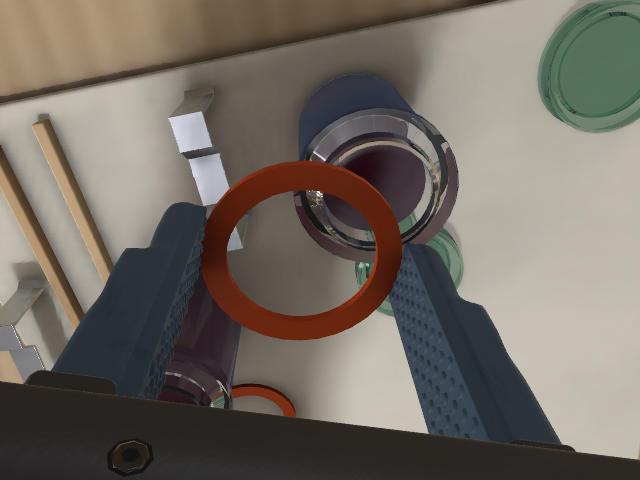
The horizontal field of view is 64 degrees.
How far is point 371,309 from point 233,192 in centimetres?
5.7

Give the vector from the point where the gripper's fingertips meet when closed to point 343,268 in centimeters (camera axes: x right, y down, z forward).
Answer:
(1.8, 1.2, 13.5)

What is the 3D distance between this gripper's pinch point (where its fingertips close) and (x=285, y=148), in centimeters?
11.3

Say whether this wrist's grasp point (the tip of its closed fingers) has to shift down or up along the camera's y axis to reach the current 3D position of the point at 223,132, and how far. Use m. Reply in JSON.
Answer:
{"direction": "up", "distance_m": 0.056}

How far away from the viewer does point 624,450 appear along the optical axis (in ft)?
1.207

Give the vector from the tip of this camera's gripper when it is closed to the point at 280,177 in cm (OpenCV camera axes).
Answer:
(-0.5, -2.1, -1.6)

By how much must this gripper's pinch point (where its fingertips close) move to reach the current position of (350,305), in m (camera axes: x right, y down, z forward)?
(0.015, 0.016, 0.006)

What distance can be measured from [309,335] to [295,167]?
0.056 meters

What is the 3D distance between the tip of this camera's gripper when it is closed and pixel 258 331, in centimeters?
2.9

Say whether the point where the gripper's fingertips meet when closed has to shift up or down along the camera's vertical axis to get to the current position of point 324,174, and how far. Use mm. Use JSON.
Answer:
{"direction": "up", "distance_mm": 22}

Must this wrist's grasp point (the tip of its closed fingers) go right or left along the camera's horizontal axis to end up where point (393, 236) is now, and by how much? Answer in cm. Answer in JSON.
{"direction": "right", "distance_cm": 2.6}

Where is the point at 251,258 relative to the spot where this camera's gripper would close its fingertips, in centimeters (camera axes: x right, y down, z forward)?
(-3.3, 0.6, 13.0)

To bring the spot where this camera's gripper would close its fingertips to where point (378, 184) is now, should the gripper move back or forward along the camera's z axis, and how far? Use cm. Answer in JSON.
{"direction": "forward", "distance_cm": 3.4}

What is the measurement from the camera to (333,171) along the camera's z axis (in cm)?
13.7

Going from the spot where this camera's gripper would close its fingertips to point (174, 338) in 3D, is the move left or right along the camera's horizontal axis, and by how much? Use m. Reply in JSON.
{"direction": "left", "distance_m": 0.026}

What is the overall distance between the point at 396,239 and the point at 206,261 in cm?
5.5

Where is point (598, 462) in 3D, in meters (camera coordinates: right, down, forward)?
(0.038, 0.030, 0.070)

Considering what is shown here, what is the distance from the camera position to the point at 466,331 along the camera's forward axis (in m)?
0.114

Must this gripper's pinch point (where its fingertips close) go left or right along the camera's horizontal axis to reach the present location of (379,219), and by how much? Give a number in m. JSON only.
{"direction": "right", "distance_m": 0.022}

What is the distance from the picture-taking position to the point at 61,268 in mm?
279
